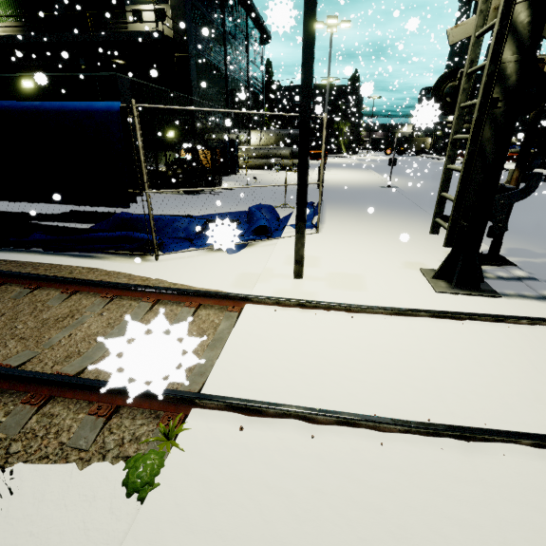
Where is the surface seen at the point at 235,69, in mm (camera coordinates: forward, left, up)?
(29272, 3544, 19692)

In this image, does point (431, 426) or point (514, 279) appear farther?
point (514, 279)

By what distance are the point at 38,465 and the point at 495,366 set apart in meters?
4.73

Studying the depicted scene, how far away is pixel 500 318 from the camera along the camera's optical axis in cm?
436

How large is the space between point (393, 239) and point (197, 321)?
5882 mm

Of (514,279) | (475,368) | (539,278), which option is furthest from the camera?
(539,278)

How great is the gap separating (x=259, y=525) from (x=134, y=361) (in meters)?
2.23

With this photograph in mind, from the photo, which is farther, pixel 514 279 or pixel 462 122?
pixel 514 279

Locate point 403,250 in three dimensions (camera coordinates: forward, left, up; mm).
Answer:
(7374, -3202, 566)

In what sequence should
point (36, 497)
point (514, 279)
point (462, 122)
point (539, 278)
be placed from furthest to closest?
point (539, 278) > point (514, 279) > point (462, 122) > point (36, 497)

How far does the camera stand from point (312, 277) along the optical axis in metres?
5.84

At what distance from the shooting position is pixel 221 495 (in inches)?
89.7

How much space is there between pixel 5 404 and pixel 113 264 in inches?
159

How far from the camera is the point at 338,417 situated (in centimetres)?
276

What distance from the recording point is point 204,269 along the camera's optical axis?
6.59 meters

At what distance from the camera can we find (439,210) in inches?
219

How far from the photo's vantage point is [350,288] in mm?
5431

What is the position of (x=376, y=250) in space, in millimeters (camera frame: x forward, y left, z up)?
(7347, -2535, 563)

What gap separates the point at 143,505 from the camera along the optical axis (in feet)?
7.25

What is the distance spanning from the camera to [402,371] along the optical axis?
11.4 ft

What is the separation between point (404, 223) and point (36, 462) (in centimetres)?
1009

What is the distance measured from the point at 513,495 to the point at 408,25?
491cm

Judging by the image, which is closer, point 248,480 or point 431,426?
point 248,480
